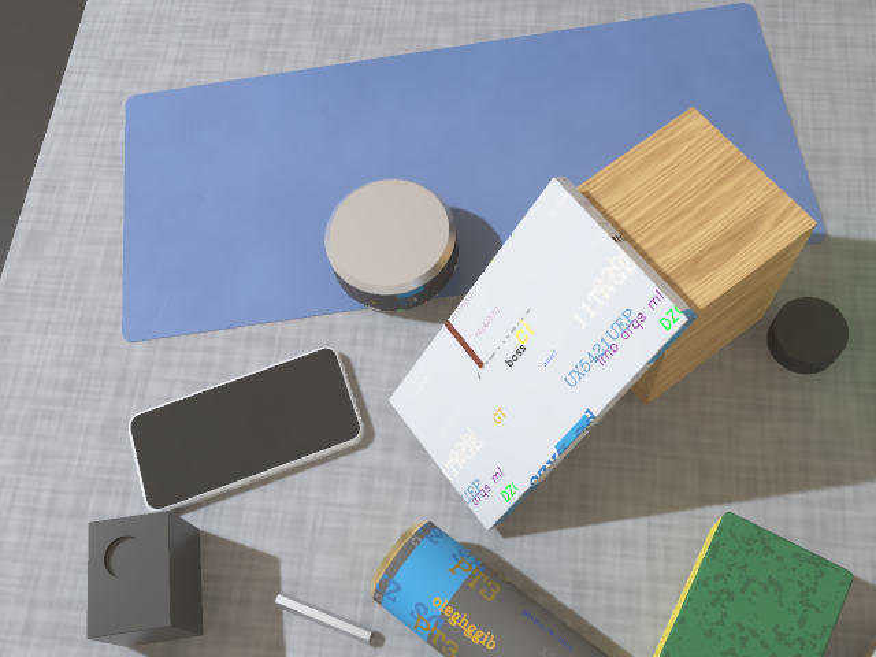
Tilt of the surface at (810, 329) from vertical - 90 deg
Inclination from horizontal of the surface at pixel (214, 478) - 0 deg
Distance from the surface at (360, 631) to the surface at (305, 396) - 15 centimetres
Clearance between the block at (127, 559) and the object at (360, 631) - 4 centimetres
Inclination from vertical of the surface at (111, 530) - 89 deg
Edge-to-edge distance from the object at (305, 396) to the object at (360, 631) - 7 centimetres
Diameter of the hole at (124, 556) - 2 centimetres
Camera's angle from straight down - 23 deg
